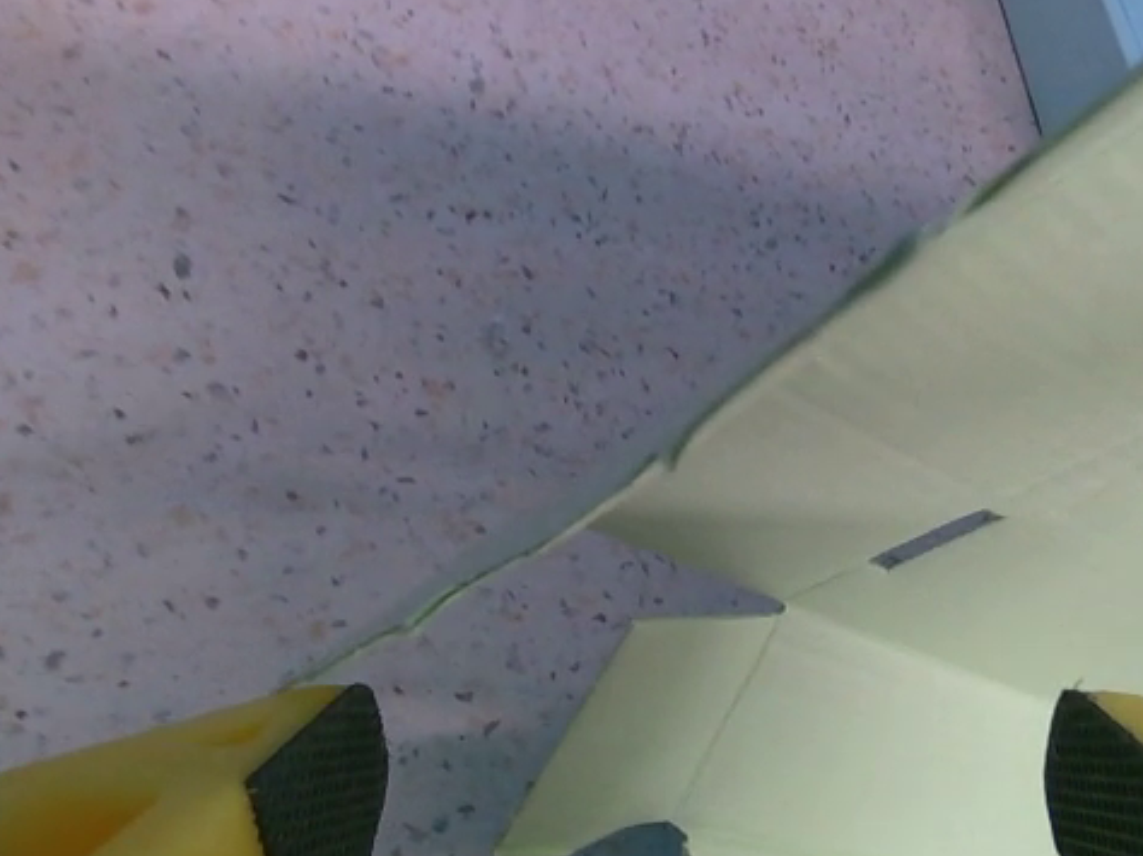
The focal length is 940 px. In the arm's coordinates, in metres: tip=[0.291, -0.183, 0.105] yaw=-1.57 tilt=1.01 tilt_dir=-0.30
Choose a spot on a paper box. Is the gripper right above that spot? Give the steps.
Paper box: at (1127, 432)
Spot straight below the gripper: (495, 799)
Gap right in the picture ≈ 0.041 m
Gap up in the picture ≈ 0.032 m
Picture right, in the arm's axes = (cos(yaw), sin(yaw)) = (cos(-1.57), sin(-1.57)) = (0.001, -1.000)
Picture up, in the arm's axes = (-sin(yaw), cos(yaw)) = (1.000, 0.001)
Move = gap right * picture right + gap up * picture up = 0.041 * (0.001, -1.000) + 0.032 * (1.000, 0.001) = (0.032, -0.041) m
New position = tip + move = (0.291, -0.183) + (0.032, -0.041) = (0.323, -0.224) m
Length of the move = sqrt(0.032^2 + (-0.041)^2) = 0.052 m
Lined up (within 0.02 m)? 0.052 >= 0.02, so no
